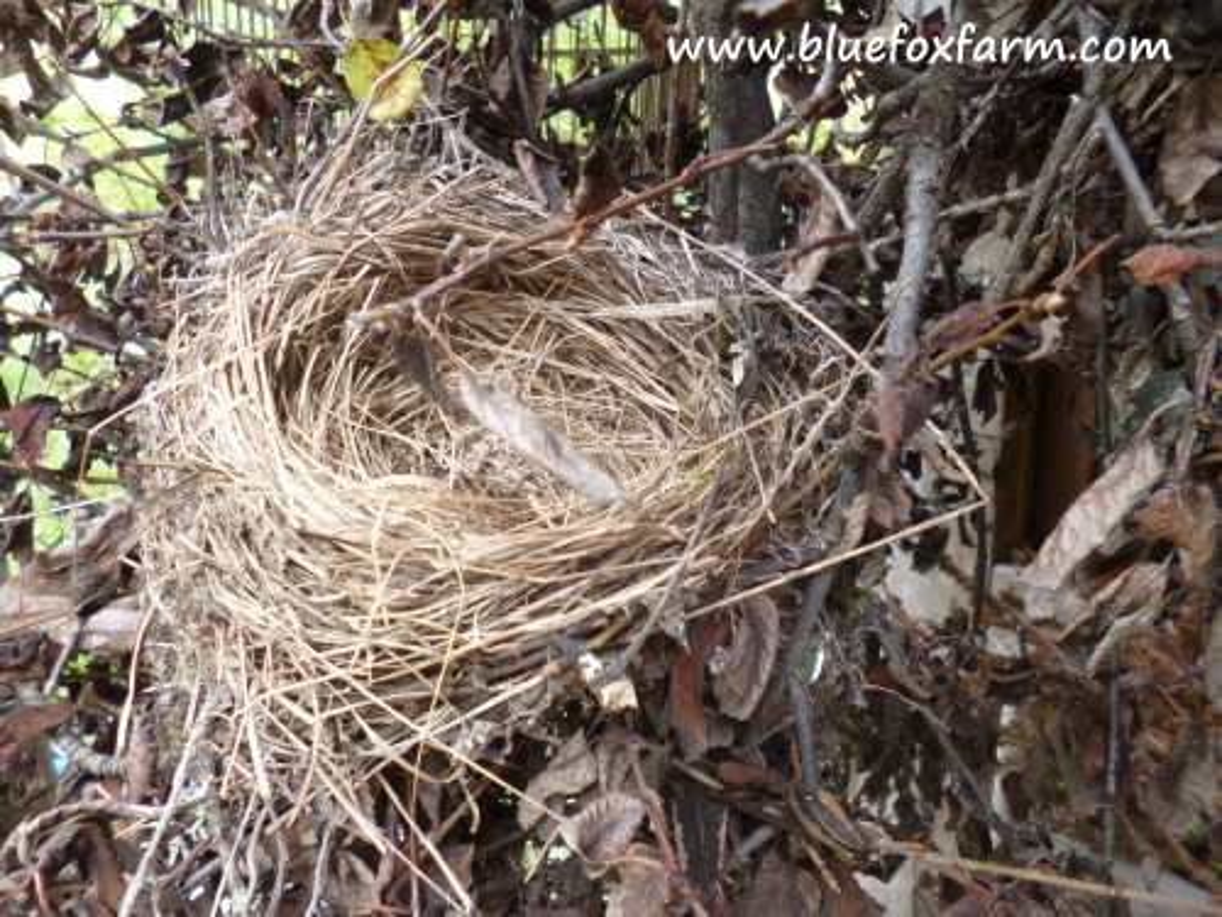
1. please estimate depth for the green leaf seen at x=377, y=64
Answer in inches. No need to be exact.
about 16 in
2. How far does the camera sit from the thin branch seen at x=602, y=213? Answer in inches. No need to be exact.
about 13 in
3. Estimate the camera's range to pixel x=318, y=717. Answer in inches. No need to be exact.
about 14 in
